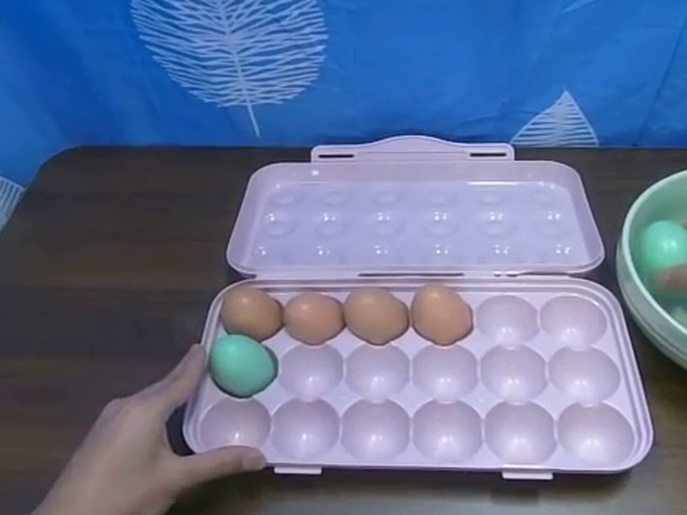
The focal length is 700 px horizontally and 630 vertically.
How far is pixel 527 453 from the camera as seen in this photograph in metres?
0.462

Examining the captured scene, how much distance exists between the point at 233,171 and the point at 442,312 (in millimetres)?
301

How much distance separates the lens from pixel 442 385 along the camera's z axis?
0.497 metres

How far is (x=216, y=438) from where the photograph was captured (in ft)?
1.590

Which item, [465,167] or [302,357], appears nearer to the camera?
[302,357]

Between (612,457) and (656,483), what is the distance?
0.134 ft

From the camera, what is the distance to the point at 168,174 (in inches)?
28.06

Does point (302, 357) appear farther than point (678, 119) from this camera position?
No

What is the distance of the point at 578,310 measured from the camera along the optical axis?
52.7 centimetres

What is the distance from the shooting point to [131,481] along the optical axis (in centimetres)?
39.7

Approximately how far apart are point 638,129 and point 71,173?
0.568 meters

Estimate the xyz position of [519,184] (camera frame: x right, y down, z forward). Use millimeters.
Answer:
(162, -75, 639)

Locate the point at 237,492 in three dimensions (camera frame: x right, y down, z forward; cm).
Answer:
(-7.2, 17.8, 48.5)

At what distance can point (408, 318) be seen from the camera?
1.724 feet

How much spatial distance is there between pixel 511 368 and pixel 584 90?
30.5cm

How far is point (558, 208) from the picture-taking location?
61.3cm

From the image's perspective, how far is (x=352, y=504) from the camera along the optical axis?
0.471 m

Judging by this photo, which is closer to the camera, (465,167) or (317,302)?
(317,302)

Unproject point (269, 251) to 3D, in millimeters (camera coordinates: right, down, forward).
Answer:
(-63, -6, 592)

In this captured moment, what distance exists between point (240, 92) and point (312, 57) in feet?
0.270

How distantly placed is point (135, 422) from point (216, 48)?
0.362 metres
